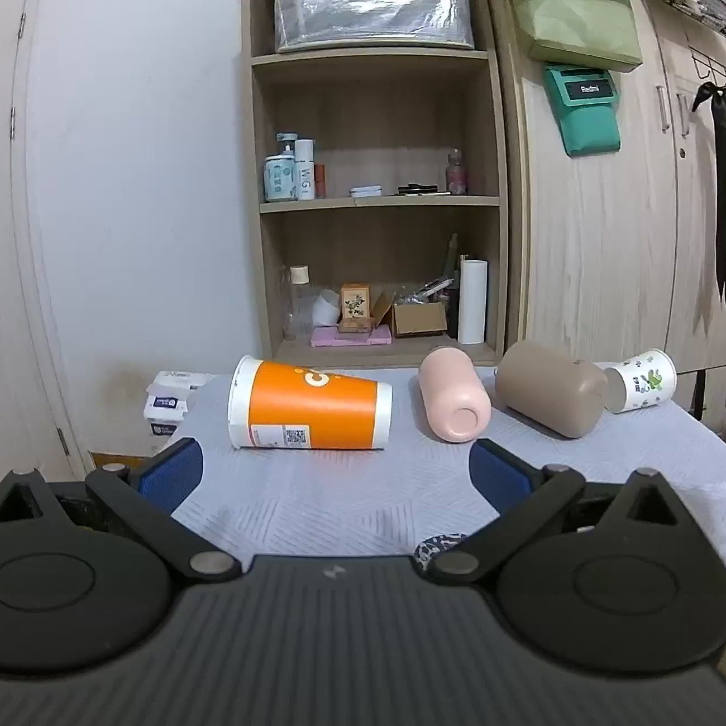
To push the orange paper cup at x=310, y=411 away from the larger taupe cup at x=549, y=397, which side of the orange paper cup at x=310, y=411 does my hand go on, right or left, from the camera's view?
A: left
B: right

B: right

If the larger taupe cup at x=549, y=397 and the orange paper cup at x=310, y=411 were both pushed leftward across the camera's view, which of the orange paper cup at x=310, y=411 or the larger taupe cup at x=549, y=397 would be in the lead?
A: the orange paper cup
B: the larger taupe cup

A: the orange paper cup

